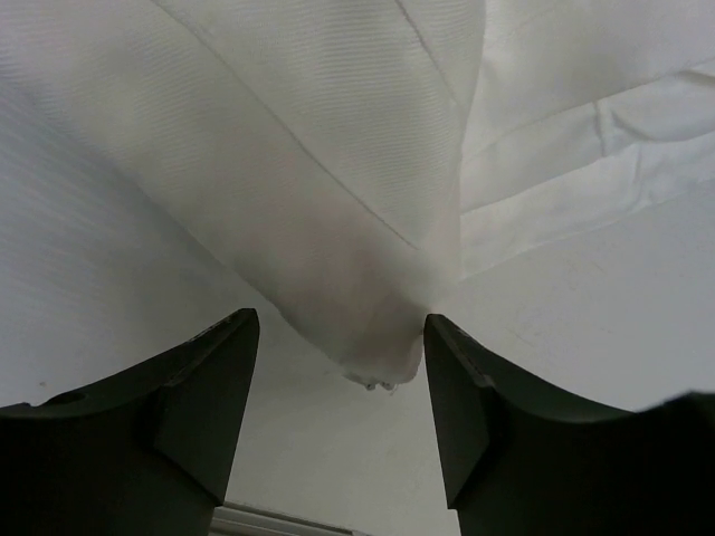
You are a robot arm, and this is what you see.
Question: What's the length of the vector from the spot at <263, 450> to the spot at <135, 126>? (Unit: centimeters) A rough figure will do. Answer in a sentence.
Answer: The distance of the spot at <263, 450> from the spot at <135, 126> is about 16 cm.

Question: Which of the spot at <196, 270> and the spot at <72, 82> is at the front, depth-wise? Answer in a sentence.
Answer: Between the spot at <196, 270> and the spot at <72, 82>, the one closer to the camera is the spot at <72, 82>.

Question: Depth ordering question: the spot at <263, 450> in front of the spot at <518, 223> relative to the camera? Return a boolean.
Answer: false

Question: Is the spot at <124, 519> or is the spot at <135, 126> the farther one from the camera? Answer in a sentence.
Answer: Of the spot at <124, 519> and the spot at <135, 126>, the more distant from the viewpoint is the spot at <135, 126>.

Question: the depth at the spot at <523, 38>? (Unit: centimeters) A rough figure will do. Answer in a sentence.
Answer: The camera sees the spot at <523, 38> at a depth of 15 cm.

